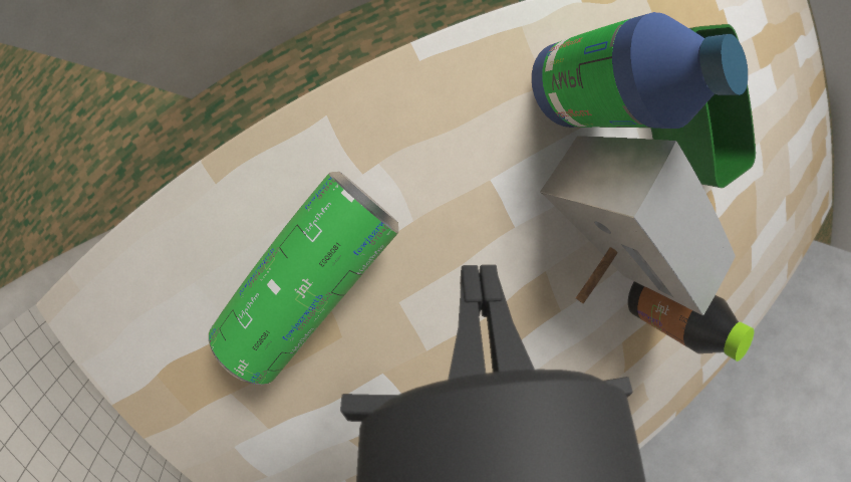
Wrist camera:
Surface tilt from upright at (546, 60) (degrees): 1
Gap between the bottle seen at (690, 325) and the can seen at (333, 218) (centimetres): 24.5
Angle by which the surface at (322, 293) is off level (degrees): 23
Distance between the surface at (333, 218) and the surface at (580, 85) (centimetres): 16.3
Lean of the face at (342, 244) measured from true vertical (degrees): 88
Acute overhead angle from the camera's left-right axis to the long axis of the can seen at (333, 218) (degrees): 47
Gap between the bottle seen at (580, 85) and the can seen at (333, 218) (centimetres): 13.4
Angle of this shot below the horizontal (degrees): 69
